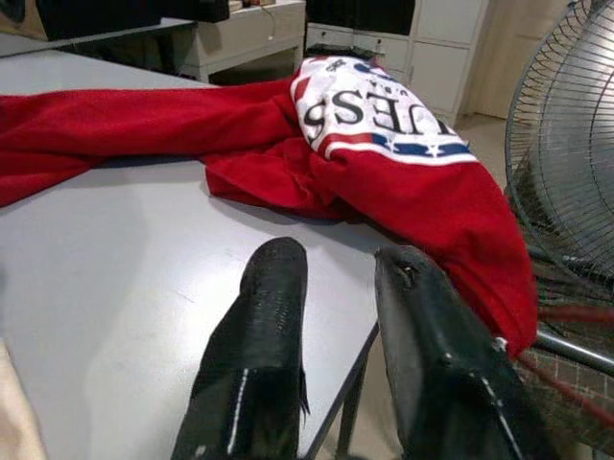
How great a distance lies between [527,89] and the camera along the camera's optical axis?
52.0 centimetres

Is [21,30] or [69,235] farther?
[21,30]

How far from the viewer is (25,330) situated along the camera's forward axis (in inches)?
7.85

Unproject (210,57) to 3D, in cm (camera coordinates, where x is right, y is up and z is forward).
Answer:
(-28.2, 48.9, 108.6)

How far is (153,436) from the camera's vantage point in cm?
15.7

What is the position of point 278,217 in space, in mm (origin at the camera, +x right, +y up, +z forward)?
(-24, 10, 287)

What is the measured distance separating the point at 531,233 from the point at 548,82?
21.6cm

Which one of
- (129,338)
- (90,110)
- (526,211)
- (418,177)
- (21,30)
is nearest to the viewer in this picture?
(129,338)

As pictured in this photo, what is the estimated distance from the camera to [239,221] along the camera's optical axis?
282 millimetres

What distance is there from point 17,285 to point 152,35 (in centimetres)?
85.4

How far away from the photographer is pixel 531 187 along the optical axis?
537mm

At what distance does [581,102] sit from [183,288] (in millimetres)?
508

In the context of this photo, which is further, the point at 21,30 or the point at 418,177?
the point at 21,30

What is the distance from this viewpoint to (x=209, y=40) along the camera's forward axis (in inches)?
41.77

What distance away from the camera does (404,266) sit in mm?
81

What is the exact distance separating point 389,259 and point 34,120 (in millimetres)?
363

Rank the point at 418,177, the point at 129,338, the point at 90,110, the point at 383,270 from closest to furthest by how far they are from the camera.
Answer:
the point at 383,270
the point at 129,338
the point at 418,177
the point at 90,110

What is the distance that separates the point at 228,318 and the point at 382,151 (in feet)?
0.672

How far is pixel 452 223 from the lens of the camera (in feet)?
0.787

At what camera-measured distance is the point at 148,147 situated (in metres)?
0.340

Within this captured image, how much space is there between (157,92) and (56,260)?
19.5cm

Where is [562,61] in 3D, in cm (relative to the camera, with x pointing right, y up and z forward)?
(31.3, 21.0, 47.7)

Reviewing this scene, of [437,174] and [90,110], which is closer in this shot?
[437,174]
